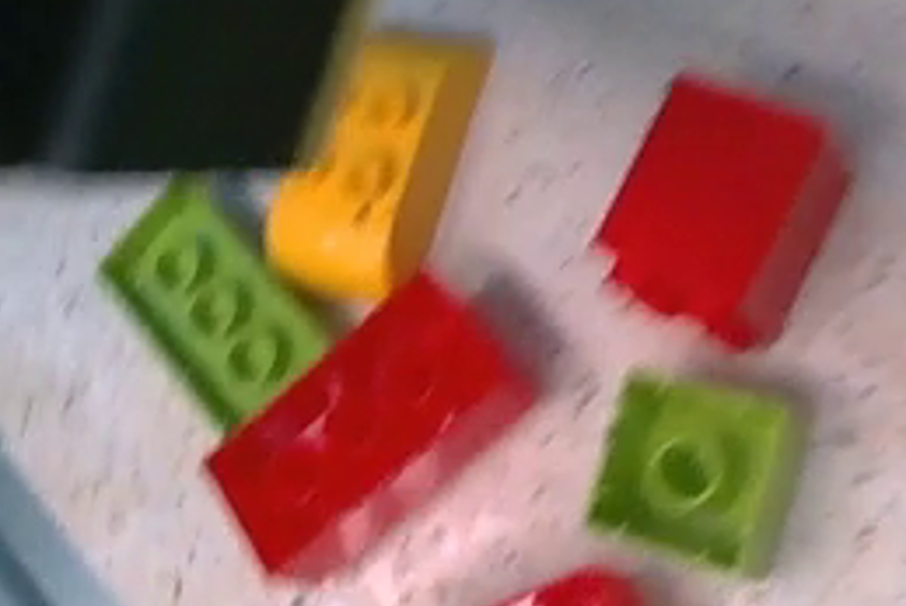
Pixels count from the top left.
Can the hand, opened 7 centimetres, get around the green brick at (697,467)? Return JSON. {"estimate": true}
